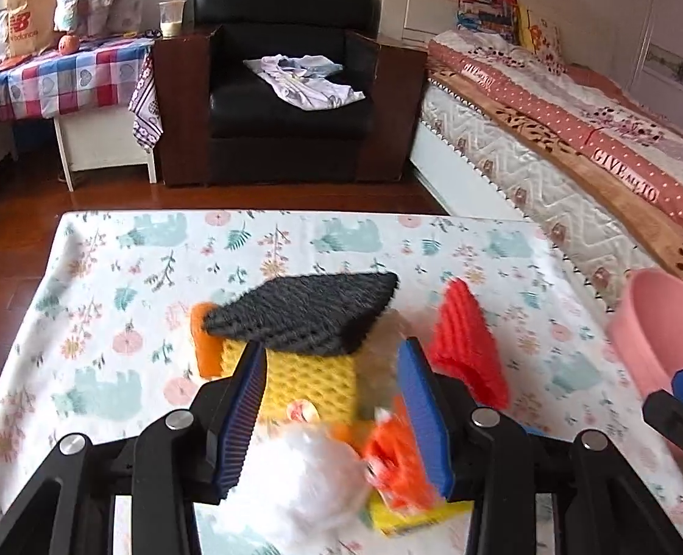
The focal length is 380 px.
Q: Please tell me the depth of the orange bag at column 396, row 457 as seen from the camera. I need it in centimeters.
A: approx. 14.9 cm
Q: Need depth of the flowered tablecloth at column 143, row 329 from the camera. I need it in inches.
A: approx. 9.6 in
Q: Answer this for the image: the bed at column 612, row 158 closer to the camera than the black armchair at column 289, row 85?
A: yes
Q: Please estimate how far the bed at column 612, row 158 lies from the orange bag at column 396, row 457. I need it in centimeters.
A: approx. 79.1 cm
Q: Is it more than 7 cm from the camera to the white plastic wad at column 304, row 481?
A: yes
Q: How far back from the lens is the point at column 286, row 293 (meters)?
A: approx. 0.223 m
